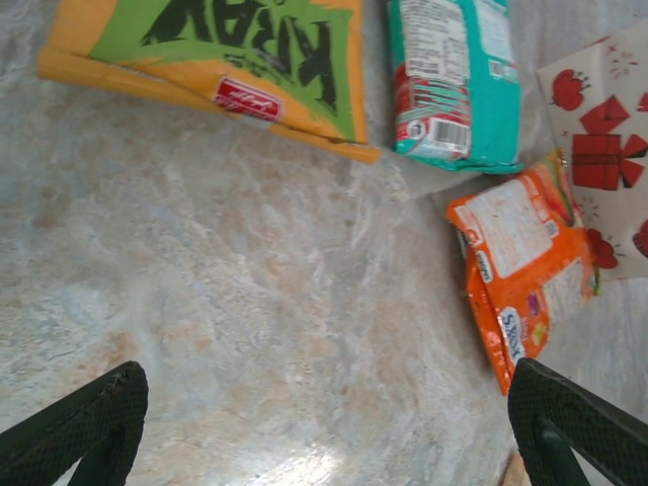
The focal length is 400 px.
### What's nearer the camera in this picture, the spot at pixel (164,39) or the spot at pixel (539,279)?
A. the spot at pixel (539,279) B. the spot at pixel (164,39)
B

### Find out if the spot at pixel (135,220) is farther than 12 in from the camera
A. No B. Yes
A

### How far away from the viewer does the spot at pixel (400,319) sit?
A. 2.8 in B. 17.9 in C. 9.6 in D. 5.2 in
C

